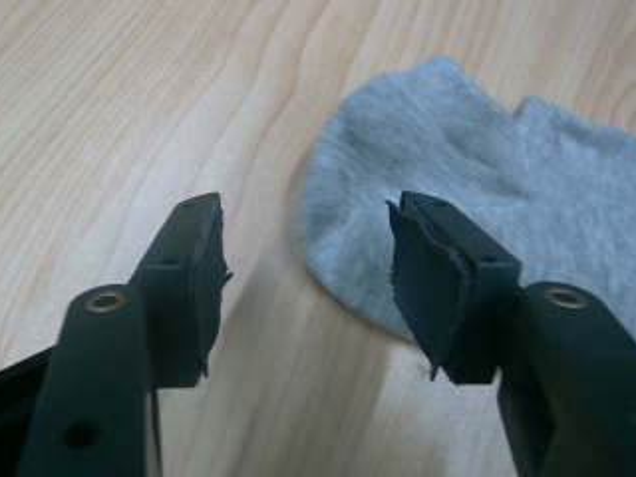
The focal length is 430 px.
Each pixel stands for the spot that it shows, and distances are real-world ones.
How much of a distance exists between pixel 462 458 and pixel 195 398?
6.5 centimetres

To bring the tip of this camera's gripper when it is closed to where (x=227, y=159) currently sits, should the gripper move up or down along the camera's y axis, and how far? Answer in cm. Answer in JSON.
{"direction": "up", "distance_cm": 2.7}

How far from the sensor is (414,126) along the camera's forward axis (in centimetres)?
14.1

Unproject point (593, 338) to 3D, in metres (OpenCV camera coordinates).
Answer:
(0.039, 0.014, 0.065)

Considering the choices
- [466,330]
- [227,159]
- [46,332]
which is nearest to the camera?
[466,330]

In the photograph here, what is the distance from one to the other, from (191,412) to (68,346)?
0.170ft

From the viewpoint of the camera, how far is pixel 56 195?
0.125 meters

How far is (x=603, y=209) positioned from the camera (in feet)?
0.447

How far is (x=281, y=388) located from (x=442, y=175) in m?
0.080

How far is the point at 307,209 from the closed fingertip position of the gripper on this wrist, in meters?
0.019

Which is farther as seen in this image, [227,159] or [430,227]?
[227,159]

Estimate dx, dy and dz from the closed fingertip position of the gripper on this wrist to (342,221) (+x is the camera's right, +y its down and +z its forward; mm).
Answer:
(7, -7, 16)

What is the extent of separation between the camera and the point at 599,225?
13.4 centimetres

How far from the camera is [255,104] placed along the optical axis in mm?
145

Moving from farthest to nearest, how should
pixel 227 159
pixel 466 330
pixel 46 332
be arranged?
1. pixel 227 159
2. pixel 46 332
3. pixel 466 330

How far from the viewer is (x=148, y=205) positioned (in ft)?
0.412

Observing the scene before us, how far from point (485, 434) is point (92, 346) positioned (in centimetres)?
9.2

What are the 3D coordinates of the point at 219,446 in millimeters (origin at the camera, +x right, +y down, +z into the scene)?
(-23, 49, 100)

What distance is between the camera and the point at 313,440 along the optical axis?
0.103 m

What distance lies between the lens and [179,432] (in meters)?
0.101

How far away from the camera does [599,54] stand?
0.544 feet

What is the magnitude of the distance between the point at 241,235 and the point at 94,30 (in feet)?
0.338

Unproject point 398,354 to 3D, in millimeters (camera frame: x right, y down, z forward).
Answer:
(20, 30, 113)

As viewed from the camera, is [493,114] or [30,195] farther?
[493,114]

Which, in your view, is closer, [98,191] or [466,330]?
[466,330]

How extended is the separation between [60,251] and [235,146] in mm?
61

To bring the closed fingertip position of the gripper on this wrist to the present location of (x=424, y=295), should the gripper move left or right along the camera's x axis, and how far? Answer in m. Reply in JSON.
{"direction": "right", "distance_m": 0.021}
